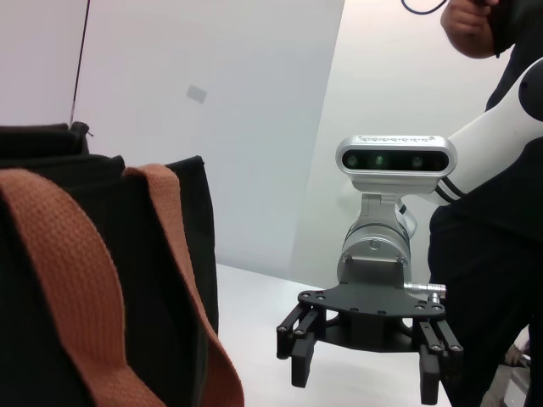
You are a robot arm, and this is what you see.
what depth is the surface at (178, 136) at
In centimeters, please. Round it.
86 centimeters

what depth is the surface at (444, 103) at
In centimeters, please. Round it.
148 centimeters

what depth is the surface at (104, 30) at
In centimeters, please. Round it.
85 centimeters

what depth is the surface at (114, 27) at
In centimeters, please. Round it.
85 centimeters

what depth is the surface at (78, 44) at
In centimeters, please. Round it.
85 centimeters

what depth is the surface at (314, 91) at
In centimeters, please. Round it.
82 centimeters

